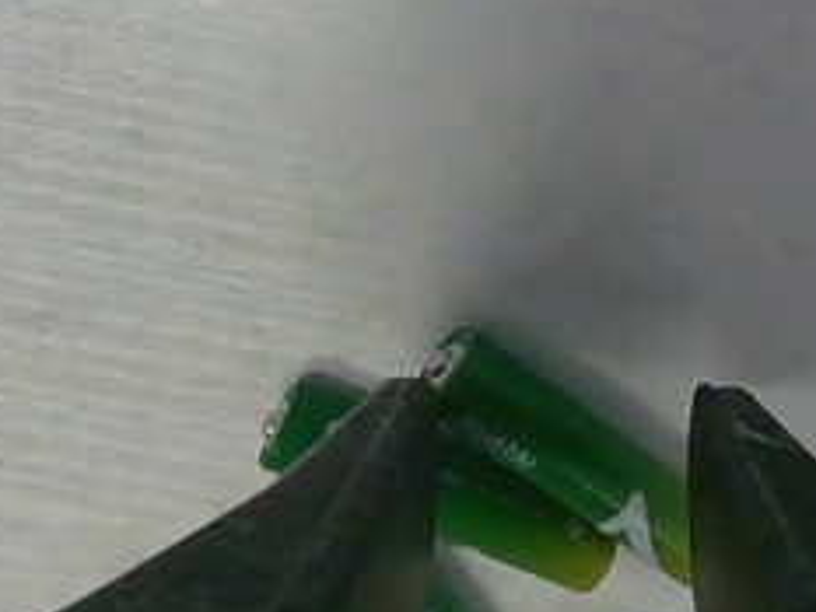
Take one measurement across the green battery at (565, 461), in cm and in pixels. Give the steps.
True size ≈ 1.1 cm
Edge pixels: (543, 493), (598, 416)
Size in pixels = √((598 − 543)² + (493 − 416)²) = 95 px
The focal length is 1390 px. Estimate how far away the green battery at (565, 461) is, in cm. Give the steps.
Depth = focal length × true size ÷ size in pixels = 1390 × 1.1 ÷ 95 = 16.1 cm
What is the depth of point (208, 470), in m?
0.169
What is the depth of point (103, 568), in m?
0.181
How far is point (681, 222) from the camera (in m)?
0.144
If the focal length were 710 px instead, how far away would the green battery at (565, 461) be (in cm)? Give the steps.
Depth = focal length × true size ÷ size in pixels = 710 × 1.1 ÷ 95 = 8.2 cm
